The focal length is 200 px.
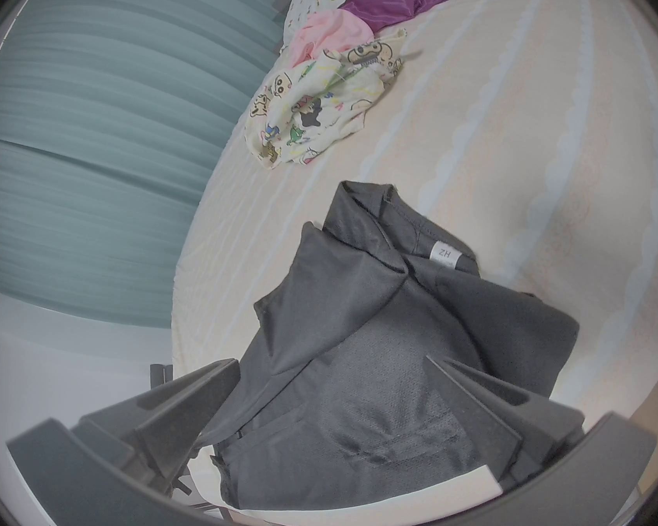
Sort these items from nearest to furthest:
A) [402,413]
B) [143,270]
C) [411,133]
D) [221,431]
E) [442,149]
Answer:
[402,413], [442,149], [411,133], [221,431], [143,270]

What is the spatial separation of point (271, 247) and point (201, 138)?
1.421 m

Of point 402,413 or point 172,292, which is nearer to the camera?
point 402,413

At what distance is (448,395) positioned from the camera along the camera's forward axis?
6.7 cm

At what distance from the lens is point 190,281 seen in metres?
0.734

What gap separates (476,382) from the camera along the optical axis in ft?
0.191

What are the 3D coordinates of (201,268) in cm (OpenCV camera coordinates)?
(-43.4, 1.9, 61.4)

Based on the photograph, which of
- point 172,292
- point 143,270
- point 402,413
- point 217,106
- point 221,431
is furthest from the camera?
point 172,292

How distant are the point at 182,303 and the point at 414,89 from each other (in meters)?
1.088

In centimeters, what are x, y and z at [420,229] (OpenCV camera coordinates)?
(6.8, -2.5, 14.2)

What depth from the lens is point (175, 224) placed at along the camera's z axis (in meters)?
1.388

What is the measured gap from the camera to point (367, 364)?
14.2 cm

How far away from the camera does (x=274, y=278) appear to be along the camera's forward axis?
0.884 ft

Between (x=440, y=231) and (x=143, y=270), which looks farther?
(x=143, y=270)

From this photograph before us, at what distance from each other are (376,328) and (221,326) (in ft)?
1.172

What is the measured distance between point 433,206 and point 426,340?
9.7 centimetres

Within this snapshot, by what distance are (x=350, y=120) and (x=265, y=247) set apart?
214 mm

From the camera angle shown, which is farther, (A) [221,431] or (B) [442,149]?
(A) [221,431]

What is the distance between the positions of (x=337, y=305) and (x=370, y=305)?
0.107 feet

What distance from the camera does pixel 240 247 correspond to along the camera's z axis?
1.260ft

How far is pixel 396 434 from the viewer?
10.4 cm

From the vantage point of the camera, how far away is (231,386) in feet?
0.263

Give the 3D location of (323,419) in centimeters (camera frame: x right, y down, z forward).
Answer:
(-0.4, 13.9, 15.3)
